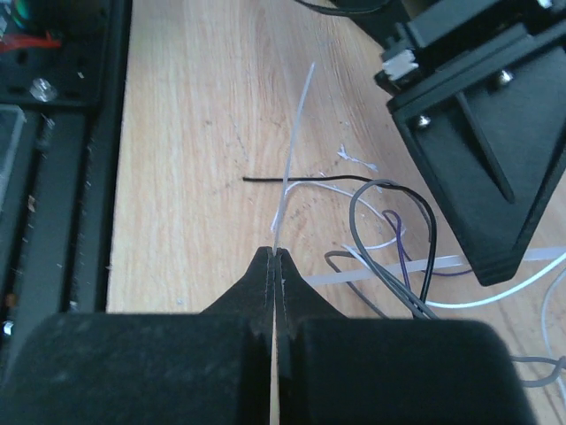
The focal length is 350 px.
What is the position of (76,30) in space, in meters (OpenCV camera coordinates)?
(-0.169, -0.149, 0.279)

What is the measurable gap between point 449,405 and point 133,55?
353mm

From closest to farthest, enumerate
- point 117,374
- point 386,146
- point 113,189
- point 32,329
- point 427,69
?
point 117,374, point 427,69, point 32,329, point 113,189, point 386,146

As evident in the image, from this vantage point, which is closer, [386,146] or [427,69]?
[427,69]

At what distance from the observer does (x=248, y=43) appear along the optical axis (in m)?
0.354

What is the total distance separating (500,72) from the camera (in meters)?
0.121

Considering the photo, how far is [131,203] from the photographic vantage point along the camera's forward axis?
0.779 ft

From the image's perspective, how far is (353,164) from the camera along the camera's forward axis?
1.004 ft

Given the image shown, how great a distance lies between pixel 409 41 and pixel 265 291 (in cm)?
9.3

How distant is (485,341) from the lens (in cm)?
3.3

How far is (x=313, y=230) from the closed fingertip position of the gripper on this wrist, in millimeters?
117

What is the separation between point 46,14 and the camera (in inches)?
10.37

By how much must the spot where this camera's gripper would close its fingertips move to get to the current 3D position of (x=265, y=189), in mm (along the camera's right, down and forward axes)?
(-9, -38, 121)

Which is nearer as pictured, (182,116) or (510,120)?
(510,120)

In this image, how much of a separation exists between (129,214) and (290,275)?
0.166 metres

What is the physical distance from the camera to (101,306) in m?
0.201

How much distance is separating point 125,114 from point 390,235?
0.231 meters

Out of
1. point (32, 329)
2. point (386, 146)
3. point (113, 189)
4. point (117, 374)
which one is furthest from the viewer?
point (386, 146)

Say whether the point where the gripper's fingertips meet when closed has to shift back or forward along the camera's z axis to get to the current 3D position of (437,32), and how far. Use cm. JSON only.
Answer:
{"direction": "back", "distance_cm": 3.8}

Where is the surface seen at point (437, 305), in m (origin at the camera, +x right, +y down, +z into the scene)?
(0.113, 0.067, 0.256)

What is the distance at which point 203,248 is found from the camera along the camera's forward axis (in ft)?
0.768

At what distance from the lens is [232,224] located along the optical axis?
0.248m

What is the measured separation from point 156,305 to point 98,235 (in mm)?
60

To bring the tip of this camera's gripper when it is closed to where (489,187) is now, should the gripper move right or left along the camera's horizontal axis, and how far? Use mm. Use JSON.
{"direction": "right", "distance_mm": 85}

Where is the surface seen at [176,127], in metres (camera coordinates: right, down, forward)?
(-0.087, -0.070, 0.279)

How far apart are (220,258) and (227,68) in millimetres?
193
